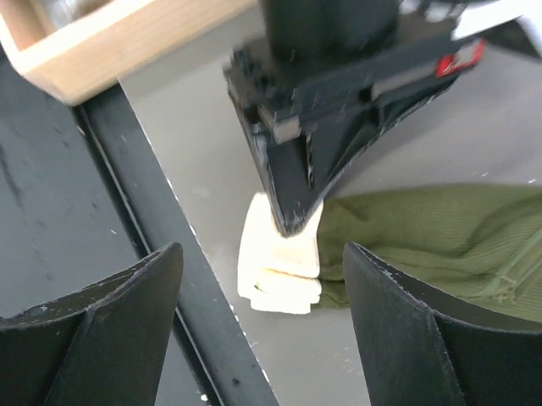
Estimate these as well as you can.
Should a rope on the wooden tray at [74, 63] be pulled leftwards to centre it in the frame? Format: JSON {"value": "no"}
If the wooden tray at [74, 63] slid sideways at a constant speed, which way, left or right, would get it out of the photo later? Format: JSON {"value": "right"}
If the ribbed green cloth at [466, 238] were pushed directly toward the centre of the photo, which way would it move in the image, left or right? Format: JSON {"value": "left"}
